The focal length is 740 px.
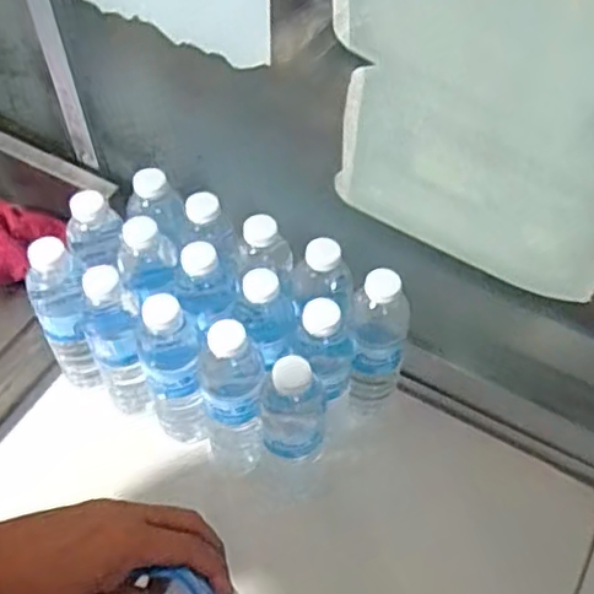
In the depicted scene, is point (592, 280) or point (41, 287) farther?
point (41, 287)

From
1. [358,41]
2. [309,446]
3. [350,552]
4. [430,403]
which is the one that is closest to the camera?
[358,41]

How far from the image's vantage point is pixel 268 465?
0.739m

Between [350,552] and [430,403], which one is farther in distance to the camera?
[430,403]

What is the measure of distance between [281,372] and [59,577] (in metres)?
0.223

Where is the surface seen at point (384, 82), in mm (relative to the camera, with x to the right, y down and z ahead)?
(65, -159, 549)

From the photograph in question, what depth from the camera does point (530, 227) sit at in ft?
1.868

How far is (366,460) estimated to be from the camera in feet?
2.441

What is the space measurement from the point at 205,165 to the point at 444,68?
31.5 centimetres

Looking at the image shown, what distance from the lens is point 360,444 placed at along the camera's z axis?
75.0 cm

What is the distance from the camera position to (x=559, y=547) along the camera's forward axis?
0.704 metres

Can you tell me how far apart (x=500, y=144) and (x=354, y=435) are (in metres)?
0.349

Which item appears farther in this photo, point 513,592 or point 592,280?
point 513,592

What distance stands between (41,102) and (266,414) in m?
0.484

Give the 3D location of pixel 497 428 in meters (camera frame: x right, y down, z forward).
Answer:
(0.208, 0.137, 0.757)

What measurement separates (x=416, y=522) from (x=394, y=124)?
0.385m

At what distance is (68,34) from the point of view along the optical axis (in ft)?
2.161

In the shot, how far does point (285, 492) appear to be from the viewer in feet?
2.383

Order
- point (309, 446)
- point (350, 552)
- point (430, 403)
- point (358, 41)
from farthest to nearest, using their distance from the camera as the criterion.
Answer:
point (430, 403) → point (350, 552) → point (309, 446) → point (358, 41)

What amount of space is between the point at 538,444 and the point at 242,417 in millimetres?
312

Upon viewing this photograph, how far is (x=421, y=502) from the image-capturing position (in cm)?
73.1

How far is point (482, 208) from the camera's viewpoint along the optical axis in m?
0.588

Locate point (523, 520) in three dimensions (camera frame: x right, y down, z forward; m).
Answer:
(0.224, 0.222, 0.721)
